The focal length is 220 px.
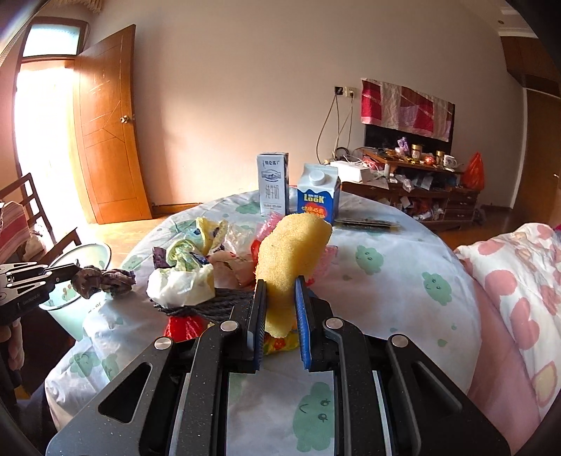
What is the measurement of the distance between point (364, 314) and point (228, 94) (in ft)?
5.770

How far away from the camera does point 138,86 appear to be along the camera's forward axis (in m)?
1.294

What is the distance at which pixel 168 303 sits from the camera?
0.494 ft

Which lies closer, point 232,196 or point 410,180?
point 232,196

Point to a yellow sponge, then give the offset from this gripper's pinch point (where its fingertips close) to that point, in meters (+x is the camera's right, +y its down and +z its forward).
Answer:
(291,260), offset (0.006, -0.020, -0.013)

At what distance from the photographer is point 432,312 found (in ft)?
0.669

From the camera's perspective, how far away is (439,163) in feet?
4.134

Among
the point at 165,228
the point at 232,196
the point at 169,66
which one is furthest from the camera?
the point at 169,66

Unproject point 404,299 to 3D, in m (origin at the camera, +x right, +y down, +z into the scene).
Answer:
(0.163, 0.089, 0.234)

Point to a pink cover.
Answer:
(519, 291)

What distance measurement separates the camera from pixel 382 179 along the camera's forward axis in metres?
1.319

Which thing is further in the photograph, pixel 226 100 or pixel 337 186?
pixel 226 100

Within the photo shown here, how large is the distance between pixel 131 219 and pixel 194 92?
4.370ft

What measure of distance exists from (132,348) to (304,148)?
173.7 cm

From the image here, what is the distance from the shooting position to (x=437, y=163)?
49.66 inches

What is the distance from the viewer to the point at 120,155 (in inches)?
58.40

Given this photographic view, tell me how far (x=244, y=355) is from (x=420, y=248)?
0.362 meters

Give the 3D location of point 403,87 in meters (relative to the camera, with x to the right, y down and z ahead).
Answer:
(0.980, -1.117, 1.203)

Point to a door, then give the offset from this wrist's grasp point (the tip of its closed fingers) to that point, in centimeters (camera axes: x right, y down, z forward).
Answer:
(105, 130), offset (-155.5, -94.0, 120.8)

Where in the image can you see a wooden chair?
(32,218)

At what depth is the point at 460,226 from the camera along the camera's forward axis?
149.4cm
